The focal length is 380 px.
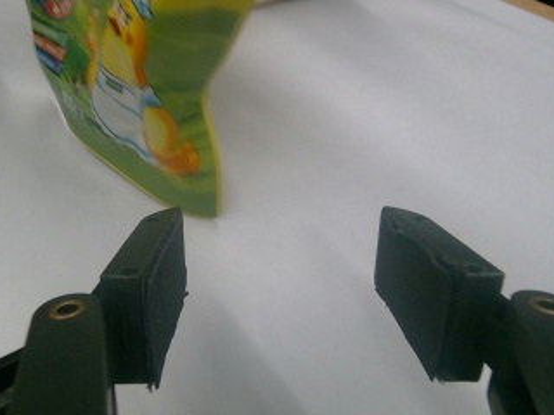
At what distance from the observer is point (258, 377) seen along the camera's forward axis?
14.1cm

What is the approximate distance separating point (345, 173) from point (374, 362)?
0.10 meters

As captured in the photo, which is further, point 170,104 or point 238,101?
point 238,101

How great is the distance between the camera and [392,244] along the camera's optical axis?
0.10 m

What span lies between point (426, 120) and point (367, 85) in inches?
1.92

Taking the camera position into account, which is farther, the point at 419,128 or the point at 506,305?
the point at 419,128

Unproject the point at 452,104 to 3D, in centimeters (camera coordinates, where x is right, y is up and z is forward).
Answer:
(12.0, 7.1, 26.8)

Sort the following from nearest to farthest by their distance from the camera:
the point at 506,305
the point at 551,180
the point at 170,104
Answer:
the point at 506,305 → the point at 170,104 → the point at 551,180

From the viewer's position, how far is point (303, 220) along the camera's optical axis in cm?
19.0

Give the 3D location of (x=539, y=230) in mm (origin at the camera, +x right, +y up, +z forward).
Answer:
(134, -12, 202)

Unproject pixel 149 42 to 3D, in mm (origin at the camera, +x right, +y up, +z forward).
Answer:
(-45, 59, 130)

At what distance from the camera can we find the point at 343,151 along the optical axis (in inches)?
8.91

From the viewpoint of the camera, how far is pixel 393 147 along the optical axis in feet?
0.76

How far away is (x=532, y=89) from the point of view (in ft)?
0.95

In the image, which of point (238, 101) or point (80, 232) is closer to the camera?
point (80, 232)

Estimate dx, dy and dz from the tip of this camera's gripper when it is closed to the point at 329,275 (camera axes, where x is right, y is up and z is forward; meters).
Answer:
(0.023, -0.024, 0.059)

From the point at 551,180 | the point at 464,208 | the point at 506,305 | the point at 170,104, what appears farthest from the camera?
the point at 551,180

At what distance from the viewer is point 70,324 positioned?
59 mm

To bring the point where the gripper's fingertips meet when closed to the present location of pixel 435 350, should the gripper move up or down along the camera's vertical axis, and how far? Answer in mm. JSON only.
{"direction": "down", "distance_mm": 23}

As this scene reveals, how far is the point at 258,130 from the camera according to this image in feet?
0.76

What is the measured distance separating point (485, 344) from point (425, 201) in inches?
5.54

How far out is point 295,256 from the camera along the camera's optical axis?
0.579 feet

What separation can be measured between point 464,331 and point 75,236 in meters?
0.16

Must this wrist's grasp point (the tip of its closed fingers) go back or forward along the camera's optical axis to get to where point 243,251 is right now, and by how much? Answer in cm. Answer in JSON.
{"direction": "forward", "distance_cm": 6.2}

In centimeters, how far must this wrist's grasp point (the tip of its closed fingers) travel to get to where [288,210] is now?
8.1

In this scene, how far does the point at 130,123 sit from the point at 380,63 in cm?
20.9

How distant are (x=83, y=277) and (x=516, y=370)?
0.15 m
